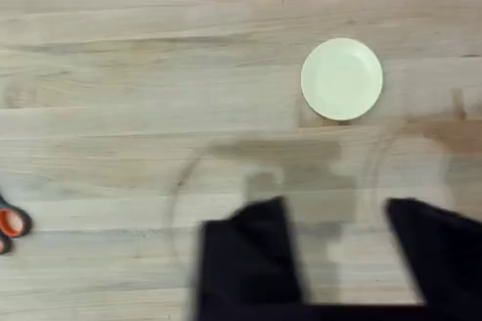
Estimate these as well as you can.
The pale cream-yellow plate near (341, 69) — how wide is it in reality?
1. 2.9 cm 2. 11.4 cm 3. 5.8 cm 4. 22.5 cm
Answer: 2
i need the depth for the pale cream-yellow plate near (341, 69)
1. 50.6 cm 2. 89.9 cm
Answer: 1
